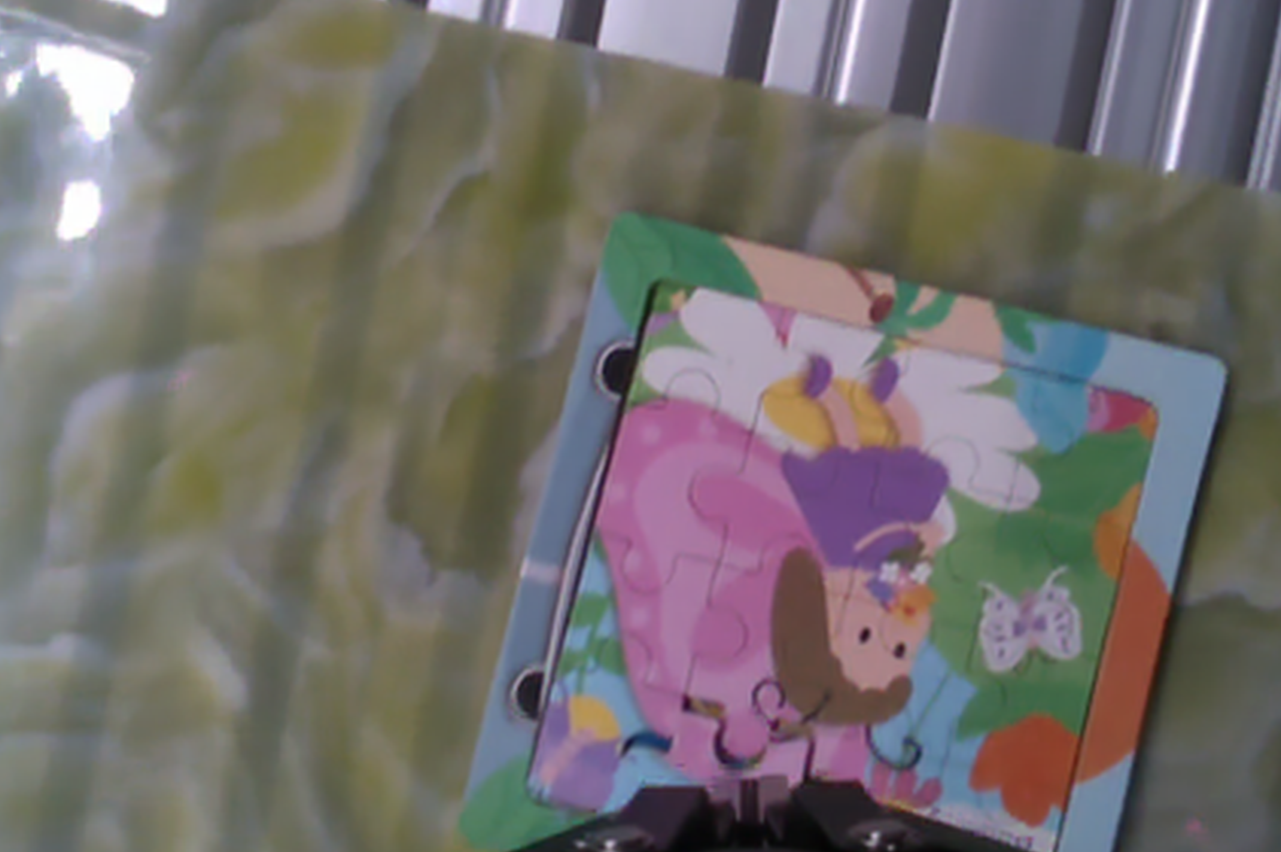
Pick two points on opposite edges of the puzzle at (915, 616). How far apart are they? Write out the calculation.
Actual size: about 14.6 cm
Endpoints: (539, 526), (1149, 672)
Apparent size = sqrt((1149 - 539)^2 + (672 - 526)^2) = 627 px
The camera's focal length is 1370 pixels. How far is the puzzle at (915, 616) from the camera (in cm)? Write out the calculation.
Depth = focal length * actual size / apparent size = 1370 * 14.6 / 627 = 31.9 cm
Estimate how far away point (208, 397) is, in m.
0.318
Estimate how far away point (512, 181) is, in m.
0.322
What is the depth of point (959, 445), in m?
0.320
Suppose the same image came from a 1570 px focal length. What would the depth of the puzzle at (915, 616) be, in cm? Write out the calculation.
Depth = focal length * actual size / apparent size = 1570 * 14.6 / 627 = 36.6 cm
